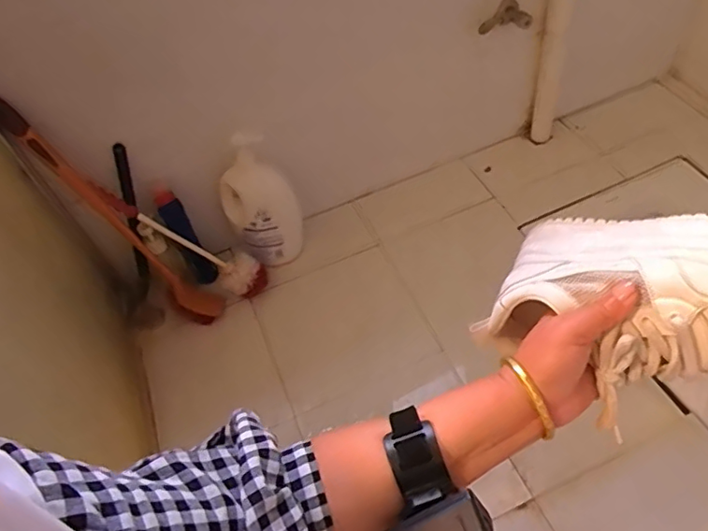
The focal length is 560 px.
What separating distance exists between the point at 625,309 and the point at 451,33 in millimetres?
895

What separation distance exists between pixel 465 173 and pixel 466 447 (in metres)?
1.023

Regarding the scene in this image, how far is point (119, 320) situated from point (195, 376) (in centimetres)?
18.7

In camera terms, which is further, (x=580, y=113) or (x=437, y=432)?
(x=580, y=113)

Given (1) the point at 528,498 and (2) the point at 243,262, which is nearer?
(1) the point at 528,498

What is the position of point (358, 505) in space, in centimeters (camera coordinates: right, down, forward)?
(0.3, 16.2, 37.6)

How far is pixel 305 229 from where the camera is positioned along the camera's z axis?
1252 millimetres

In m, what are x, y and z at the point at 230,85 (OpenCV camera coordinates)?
(-0.223, -0.327, 1.018)

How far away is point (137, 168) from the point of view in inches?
45.54

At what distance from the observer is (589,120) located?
140.7cm

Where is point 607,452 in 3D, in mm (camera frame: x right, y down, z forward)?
(419, 310, 903)

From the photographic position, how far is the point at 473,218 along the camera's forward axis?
1.272 meters

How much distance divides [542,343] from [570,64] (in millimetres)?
1176

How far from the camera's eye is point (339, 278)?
4.115ft

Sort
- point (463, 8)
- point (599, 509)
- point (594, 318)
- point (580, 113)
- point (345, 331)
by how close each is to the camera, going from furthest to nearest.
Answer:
point (580, 113), point (345, 331), point (463, 8), point (599, 509), point (594, 318)

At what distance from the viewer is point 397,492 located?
0.380 meters

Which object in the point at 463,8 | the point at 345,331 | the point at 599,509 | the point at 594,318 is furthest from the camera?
the point at 345,331

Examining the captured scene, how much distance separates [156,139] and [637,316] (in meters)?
0.993

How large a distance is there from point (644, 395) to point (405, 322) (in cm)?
49.3

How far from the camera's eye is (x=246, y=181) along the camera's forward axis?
1128mm

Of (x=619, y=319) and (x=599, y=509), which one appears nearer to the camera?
(x=619, y=319)

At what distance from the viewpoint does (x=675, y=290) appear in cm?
36.2

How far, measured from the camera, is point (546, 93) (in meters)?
1.339
